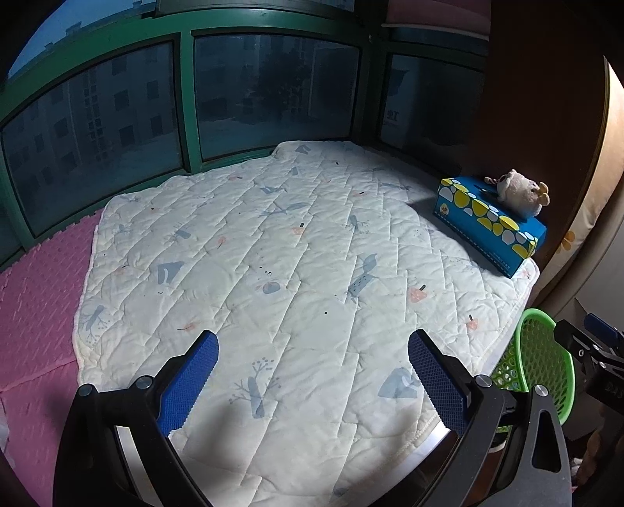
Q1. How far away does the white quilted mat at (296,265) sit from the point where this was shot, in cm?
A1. 33.2 centimeters

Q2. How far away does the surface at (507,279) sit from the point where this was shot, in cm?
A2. 32.0 centimeters

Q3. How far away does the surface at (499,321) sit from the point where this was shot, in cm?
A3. 26.4 centimeters

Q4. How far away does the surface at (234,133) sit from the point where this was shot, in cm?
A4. 59.7 centimeters

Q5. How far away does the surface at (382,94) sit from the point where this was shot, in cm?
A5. 70.1 centimeters

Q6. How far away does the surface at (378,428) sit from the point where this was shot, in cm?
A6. 17.9 centimeters

